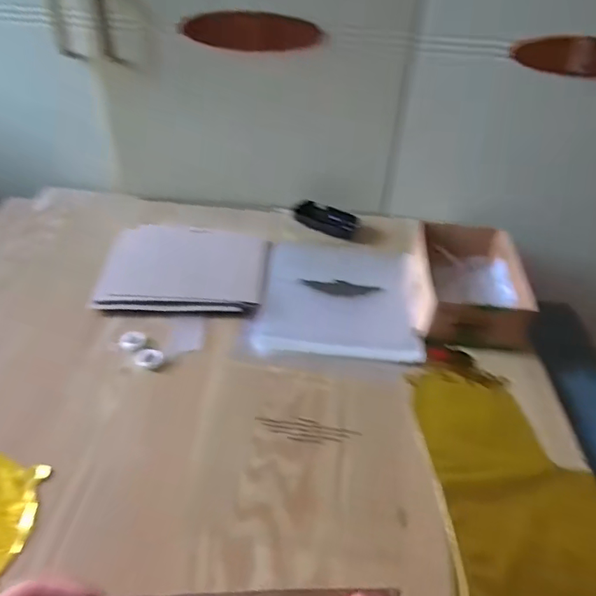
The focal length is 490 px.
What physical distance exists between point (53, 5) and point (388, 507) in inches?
31.25

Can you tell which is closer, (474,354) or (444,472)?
(444,472)

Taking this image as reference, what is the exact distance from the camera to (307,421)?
520 millimetres

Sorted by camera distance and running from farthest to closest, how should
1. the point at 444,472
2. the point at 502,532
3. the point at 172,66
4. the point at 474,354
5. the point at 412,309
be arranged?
the point at 172,66, the point at 412,309, the point at 474,354, the point at 444,472, the point at 502,532

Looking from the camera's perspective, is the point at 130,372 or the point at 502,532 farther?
the point at 130,372

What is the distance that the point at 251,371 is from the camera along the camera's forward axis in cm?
57.9

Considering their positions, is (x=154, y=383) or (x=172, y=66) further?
(x=172, y=66)

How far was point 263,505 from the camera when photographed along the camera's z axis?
0.450 meters

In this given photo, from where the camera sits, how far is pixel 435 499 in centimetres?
45.8

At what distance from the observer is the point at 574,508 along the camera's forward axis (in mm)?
455

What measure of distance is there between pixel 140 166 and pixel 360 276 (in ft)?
1.503

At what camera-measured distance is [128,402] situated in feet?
1.744

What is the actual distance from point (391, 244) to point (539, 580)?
1.593 feet

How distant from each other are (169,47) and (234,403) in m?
0.596

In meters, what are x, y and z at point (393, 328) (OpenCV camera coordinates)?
(0.130, 0.041, 0.670)

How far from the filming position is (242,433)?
1.643 ft

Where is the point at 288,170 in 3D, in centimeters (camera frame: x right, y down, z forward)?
(-2.1, -28.4, 109.3)

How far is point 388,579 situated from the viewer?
40.9 centimetres

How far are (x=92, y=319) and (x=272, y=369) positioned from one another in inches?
9.74

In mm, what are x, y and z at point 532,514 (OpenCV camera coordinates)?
(214, 199, 449)

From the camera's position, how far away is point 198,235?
83.4 centimetres

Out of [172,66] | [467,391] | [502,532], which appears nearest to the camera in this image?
[502,532]

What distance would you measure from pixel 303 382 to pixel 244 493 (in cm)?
15.1
